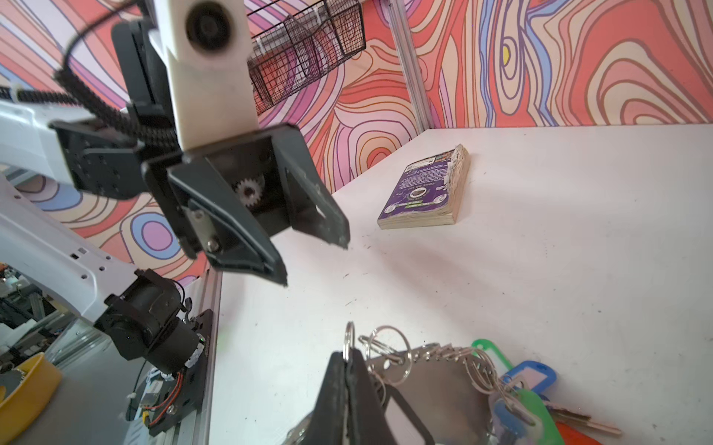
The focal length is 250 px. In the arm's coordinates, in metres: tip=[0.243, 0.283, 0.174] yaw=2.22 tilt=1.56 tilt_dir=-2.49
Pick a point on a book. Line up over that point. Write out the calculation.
Book: pixel (427, 195)
Where the gripper would land: below the picture
Error right in the picture ~ 0.107 m
Error up in the picture ~ 0.336 m
Picture right, in the arm's axes = (cos(yaw), sin(yaw)) = (cos(2.22), sin(2.22)) = (-0.605, 0.797)
Picture up, in the arm's axes = (-sin(yaw), cos(yaw)) = (-0.797, -0.605)
Move = error right * picture right + error up * picture up = 0.107 * (-0.605, 0.797) + 0.336 * (-0.797, -0.605) = (-0.333, -0.118) m
Target = tip + move = (0.243, 0.283) + (-0.333, -0.118) = (-0.090, 0.165) m
Distance to move = sqrt((-0.333)**2 + (-0.118)**2) = 0.353 m
Lined up already (within 0.02 m)? 0.353 >= 0.02, so no
